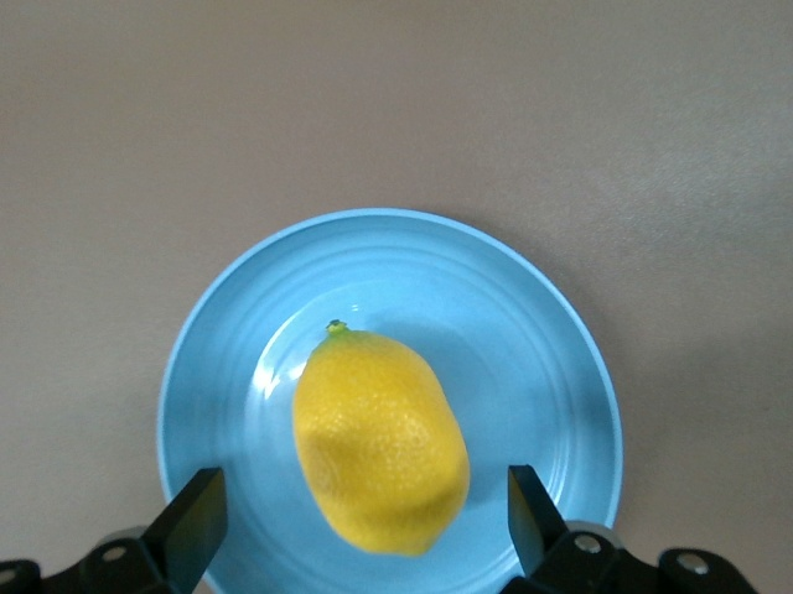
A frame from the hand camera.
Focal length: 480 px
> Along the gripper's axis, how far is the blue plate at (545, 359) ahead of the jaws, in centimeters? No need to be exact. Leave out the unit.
3
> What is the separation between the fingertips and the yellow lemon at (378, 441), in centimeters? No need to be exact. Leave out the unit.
2
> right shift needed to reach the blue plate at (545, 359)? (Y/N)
Y.
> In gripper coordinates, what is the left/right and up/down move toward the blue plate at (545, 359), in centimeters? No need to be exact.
7 to the right, then 3 up
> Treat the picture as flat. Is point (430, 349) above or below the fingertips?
Above.
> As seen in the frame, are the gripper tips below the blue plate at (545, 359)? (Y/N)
Y.
